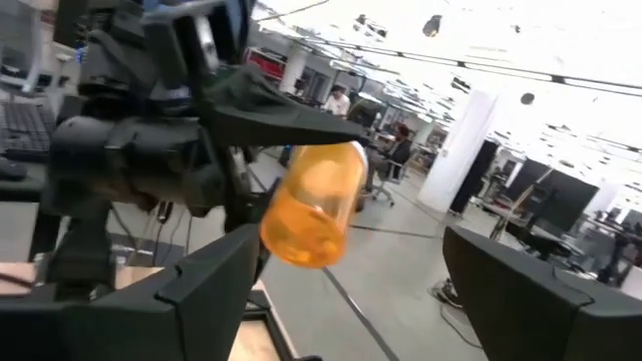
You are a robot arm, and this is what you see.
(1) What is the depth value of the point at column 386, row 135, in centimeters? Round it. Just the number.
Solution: 591
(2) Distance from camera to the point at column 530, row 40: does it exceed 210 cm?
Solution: Yes.
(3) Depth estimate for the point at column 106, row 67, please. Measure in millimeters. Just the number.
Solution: 230
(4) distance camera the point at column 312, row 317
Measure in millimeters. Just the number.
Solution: 2377
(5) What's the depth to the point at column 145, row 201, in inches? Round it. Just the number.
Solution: 9
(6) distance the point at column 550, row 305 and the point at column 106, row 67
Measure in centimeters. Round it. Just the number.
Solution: 28
